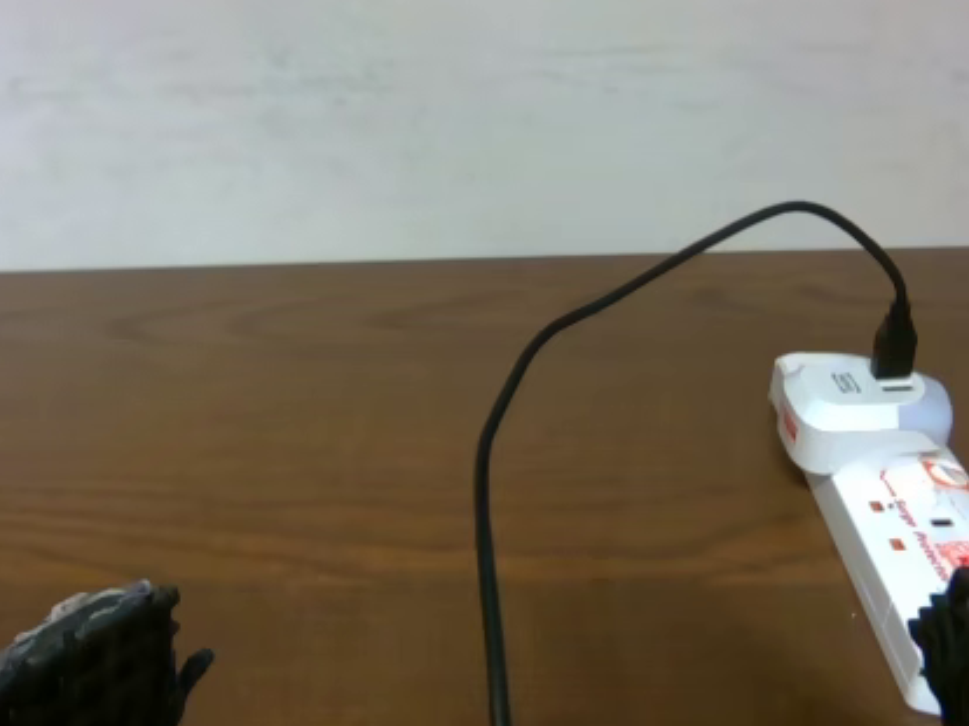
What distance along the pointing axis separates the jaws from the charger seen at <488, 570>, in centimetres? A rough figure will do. 19 centimetres forward.
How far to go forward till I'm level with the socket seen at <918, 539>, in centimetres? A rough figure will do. 17 centimetres or so.
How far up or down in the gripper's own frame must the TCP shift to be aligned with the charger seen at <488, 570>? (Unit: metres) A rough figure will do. Go 0.14 metres down.
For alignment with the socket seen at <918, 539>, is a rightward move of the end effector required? Yes.
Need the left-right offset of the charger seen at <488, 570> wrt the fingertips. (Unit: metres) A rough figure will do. That's 0.02 metres left.
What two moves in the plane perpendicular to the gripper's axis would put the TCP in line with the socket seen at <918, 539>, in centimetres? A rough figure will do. You'd move 15 centimetres right and 11 centimetres down.
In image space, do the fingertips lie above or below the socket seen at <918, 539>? In the picture, the fingertips are below the socket seen at <918, 539>.
